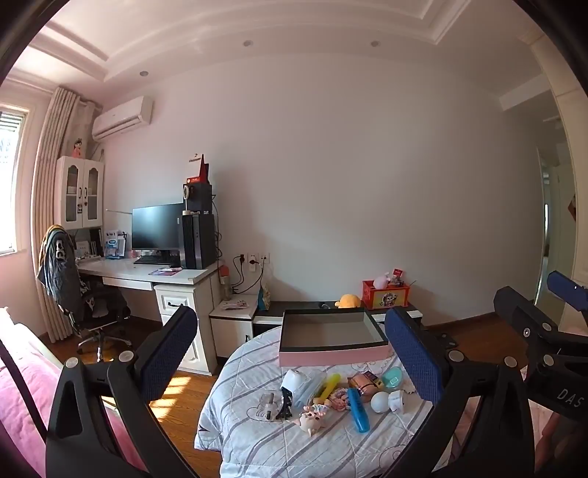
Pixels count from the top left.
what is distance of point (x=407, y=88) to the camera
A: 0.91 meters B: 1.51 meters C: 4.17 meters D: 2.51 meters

B

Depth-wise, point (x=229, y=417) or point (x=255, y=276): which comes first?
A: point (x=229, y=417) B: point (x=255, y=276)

A

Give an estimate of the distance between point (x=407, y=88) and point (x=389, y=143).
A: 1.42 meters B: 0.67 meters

B

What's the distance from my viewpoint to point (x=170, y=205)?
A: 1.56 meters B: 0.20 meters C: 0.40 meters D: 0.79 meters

A

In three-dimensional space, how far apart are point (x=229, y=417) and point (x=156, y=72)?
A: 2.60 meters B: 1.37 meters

A

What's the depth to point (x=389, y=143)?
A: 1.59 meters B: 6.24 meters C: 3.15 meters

A

